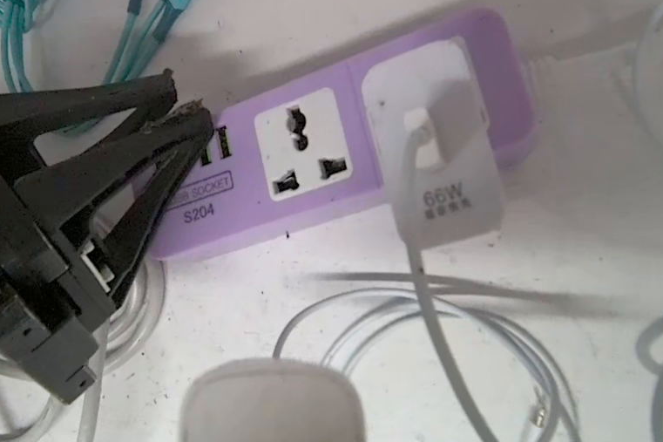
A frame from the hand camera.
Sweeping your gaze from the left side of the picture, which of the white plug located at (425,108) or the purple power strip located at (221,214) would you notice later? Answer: the white plug
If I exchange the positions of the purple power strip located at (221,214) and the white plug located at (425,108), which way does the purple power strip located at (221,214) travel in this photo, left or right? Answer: right
